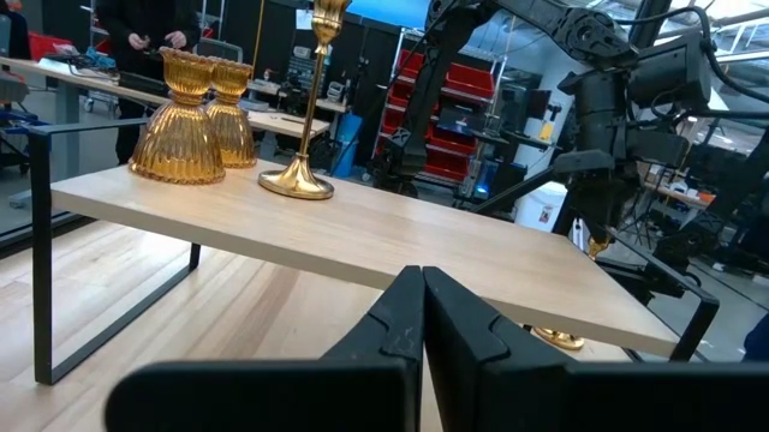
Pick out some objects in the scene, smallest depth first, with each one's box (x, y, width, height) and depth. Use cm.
- gold candlestick: [258, 0, 93, 200]; 33.6 cm
- red storage bin: [29, 31, 43, 30]; 225.6 cm

